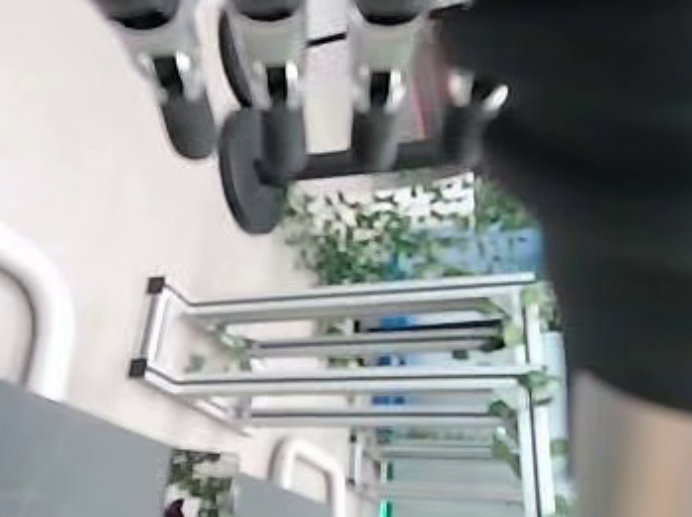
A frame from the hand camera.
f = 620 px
Input: How far is the spot at pixel <240, 193> from me, looking through this camera (centimeters)? Digits only.
Output: 164.2
Input: Which is at a greater distance from the camera, the spot at pixel <238, 414> or the spot at pixel <145, 304>?
Output: spot at pixel <238, 414>
Input: Where along the depth axis is the spot at pixel <661, 397>, counting from the camera (centimeters)? Digits only.
Output: 7.7
Input: What's nearer the camera in this picture, the spot at pixel <248, 24> or the spot at pixel <538, 117>?
Output: spot at pixel <538, 117>
Input: Find the distance between the spot at pixel <240, 193> and the spot at pixel <238, 414>. (Unit: centimeters) Digits only.
Output: 57.4
Input: What is the distance between the camera and the spot at pixel <585, 173> (centimeters)? Digits only.
Output: 7.0
